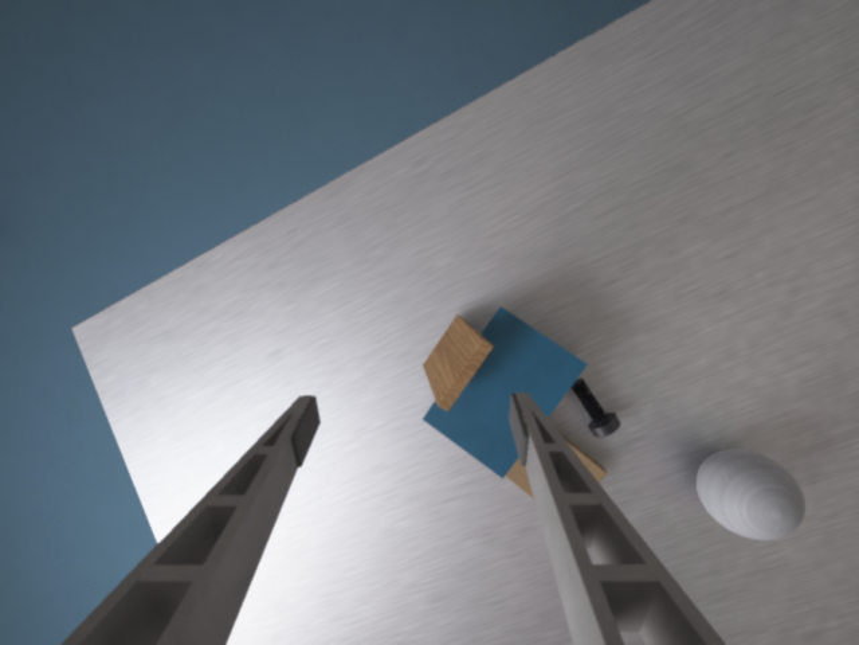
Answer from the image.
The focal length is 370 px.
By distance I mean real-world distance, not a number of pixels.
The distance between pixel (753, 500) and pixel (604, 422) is 9 centimetres.
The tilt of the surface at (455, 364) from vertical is 22°.
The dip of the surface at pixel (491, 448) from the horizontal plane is 0°.
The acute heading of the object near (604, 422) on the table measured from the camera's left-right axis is 57°.
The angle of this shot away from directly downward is 10°.
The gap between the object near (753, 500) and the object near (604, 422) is 6 centimetres.
